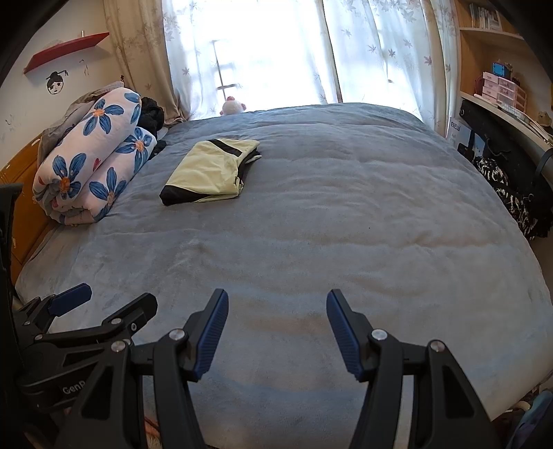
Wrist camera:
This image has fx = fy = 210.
So is the spot at pixel (325, 229) further from the camera than 11 inches, would you say?
=> Yes
Find the distance between the spot at pixel (298, 299) and the camera. Roughly is fine.
=> Approx. 13 inches
How far does the camera sit from the spot at pixel (281, 258)? Roughly is fine.
=> Approx. 15 inches
Depth-wise, how much farther is the spot at pixel (336, 59) than the spot at pixel (132, 316)? Roughly is fine.
=> Approx. 30 inches
In three-dimensional space, how far apart are the spot at pixel (325, 229) and the spot at pixel (281, 258)? Roughly is fine.
=> Approx. 4 inches
